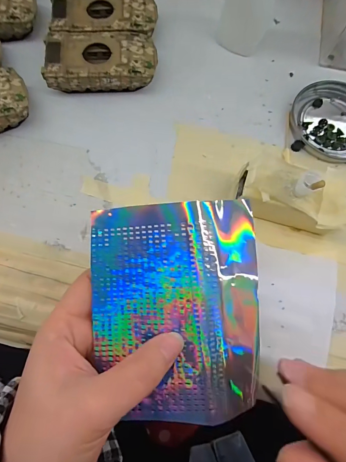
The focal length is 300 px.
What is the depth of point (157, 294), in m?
0.155
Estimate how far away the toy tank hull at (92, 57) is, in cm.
26.8
